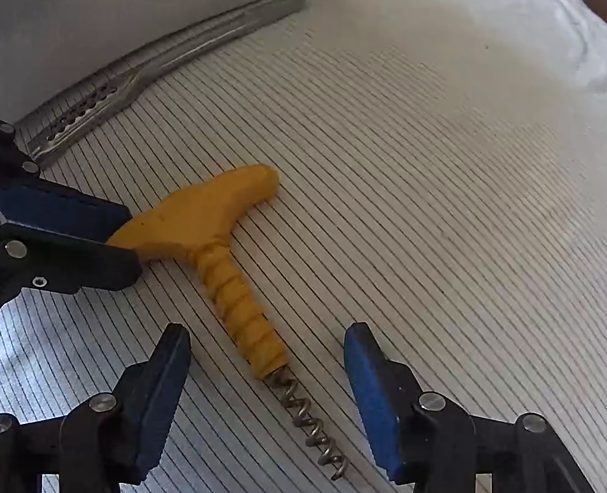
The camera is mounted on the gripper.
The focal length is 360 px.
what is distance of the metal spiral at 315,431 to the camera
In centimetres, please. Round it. approx. 11 cm
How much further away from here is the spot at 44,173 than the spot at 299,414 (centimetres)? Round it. approx. 4 cm
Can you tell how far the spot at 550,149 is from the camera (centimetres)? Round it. approx. 17 cm
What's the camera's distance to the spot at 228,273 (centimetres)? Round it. approx. 13 cm
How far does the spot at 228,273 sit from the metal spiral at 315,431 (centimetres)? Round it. approx. 6 cm
